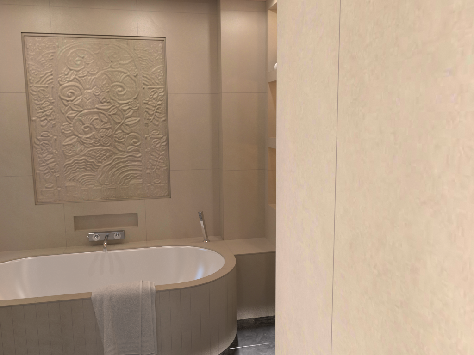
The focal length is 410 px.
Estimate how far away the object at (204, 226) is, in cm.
343.1
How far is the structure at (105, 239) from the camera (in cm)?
330.0
